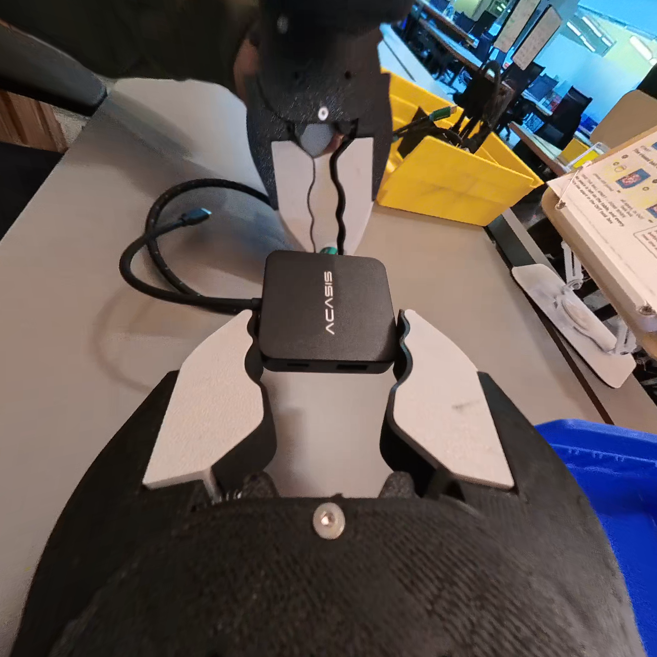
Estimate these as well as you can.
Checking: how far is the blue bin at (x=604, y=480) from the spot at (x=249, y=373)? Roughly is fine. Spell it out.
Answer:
thirteen inches
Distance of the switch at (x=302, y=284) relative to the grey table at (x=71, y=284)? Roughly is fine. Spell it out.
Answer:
six inches
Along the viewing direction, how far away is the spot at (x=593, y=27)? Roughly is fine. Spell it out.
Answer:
one hundred sixty-seven inches
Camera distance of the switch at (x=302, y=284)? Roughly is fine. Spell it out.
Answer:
five inches
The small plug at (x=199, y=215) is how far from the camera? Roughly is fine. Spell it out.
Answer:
nine inches
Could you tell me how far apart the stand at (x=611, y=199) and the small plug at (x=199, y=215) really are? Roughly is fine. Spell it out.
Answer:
twenty inches
